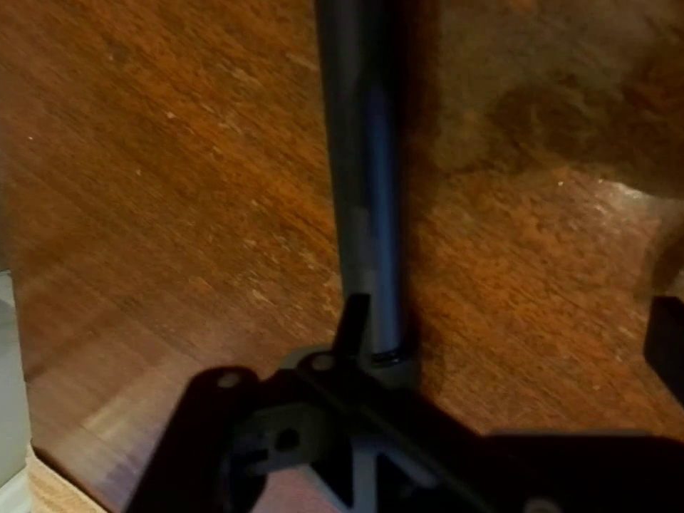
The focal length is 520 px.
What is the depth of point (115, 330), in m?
0.336
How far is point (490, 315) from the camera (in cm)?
20.6
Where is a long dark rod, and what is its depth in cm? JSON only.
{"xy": [356, 30], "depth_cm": 15.5}
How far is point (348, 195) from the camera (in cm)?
18.4
